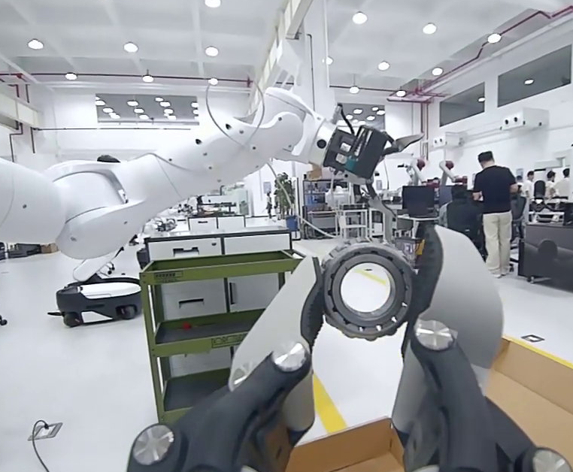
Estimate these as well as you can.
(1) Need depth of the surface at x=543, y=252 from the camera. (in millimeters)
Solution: 3164 millimeters
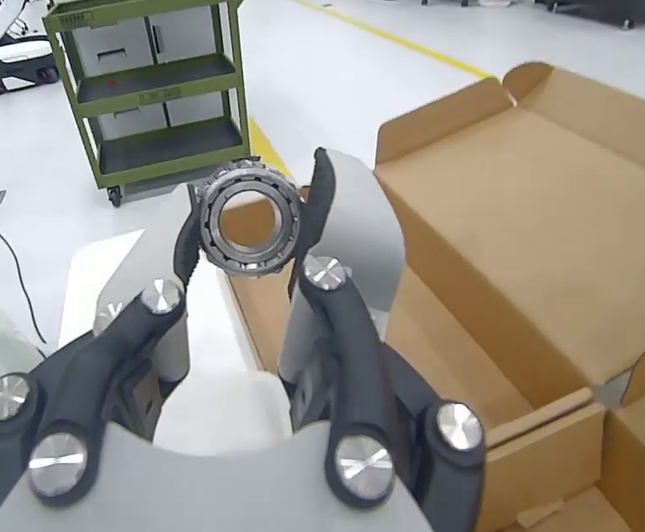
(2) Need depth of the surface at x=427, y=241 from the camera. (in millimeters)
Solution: 456 millimeters
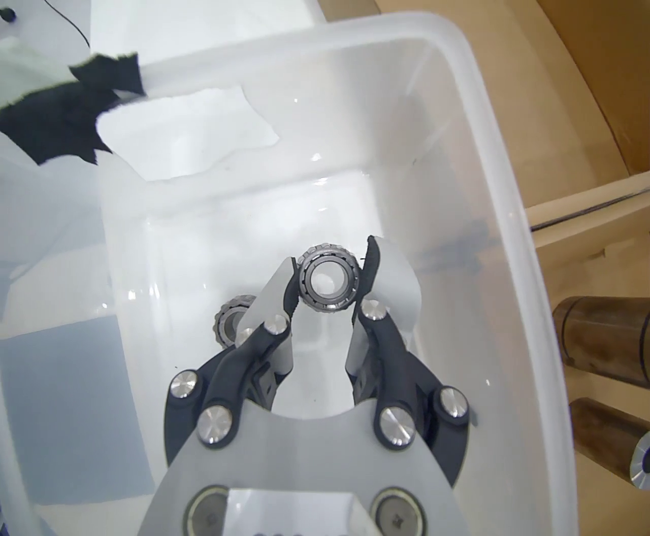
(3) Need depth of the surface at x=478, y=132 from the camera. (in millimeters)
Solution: 77 millimeters
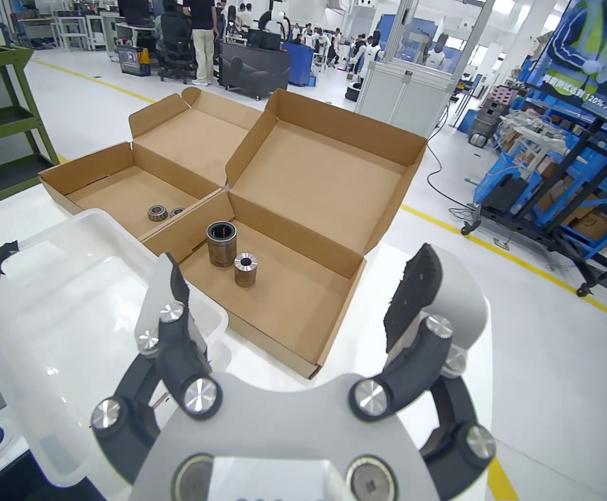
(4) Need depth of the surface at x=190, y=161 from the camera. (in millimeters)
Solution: 522 millimeters
